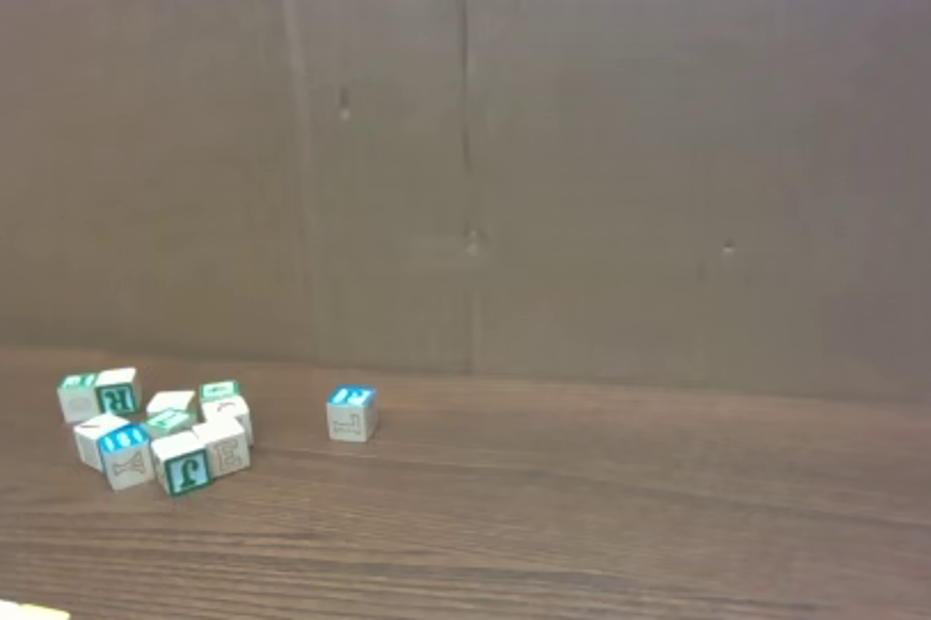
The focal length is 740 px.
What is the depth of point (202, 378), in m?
0.70
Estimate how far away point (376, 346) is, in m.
0.67
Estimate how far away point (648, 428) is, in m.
0.54
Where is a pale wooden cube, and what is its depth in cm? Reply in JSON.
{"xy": [223, 433], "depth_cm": 51.2}
